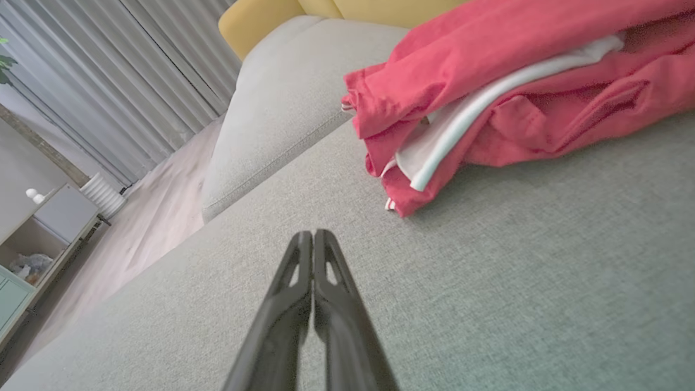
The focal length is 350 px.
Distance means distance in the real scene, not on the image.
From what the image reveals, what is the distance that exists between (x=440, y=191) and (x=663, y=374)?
134 millimetres

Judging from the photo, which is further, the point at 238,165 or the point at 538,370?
the point at 238,165

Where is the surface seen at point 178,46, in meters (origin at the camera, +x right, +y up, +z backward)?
(-1.604, 1.420, -3.207)

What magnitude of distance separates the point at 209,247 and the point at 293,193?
11.0cm

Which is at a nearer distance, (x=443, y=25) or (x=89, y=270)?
(x=443, y=25)

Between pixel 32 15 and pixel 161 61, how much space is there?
3.823 ft

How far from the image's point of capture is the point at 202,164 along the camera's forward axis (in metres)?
2.403

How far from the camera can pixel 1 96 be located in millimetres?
2804

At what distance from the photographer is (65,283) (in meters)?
2.222

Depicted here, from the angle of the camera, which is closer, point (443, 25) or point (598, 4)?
point (598, 4)

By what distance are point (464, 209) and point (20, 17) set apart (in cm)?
429.5

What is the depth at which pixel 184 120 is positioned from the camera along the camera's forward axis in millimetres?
3504

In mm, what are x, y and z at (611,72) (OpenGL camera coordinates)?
(135, 63, -192)

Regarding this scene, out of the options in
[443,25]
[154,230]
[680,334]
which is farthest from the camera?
[154,230]

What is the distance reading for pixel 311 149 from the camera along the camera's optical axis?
434 mm

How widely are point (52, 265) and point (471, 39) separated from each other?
9.387 feet

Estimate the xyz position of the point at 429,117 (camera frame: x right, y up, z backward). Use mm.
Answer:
(50, 48, -225)

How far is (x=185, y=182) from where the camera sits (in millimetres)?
2326

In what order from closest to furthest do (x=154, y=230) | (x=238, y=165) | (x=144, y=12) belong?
(x=238, y=165) < (x=154, y=230) < (x=144, y=12)

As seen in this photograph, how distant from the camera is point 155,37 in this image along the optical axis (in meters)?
3.127

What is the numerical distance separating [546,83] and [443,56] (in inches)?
2.26

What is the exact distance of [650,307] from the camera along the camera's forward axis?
13.3 centimetres

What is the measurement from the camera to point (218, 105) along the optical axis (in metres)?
3.513
